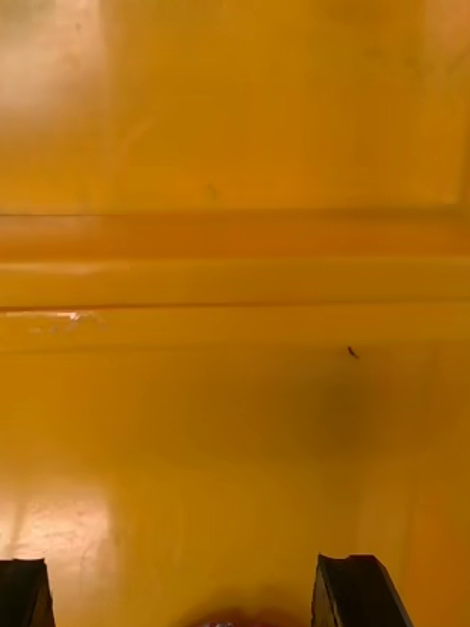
distance from the surface at (405, 544) to the surface at (174, 293): 0.206 m
distance from the surface at (374, 260) to the surface at (11, 399): 0.168 m
distance from the surface at (166, 117) to the surface at (29, 189): 0.063 m
depth to the surface at (405, 544): 0.315 m
closer one (the surface at (29, 189), the surface at (374, 260)): the surface at (374, 260)
the surface at (11, 399) depth (from camera): 0.260 m
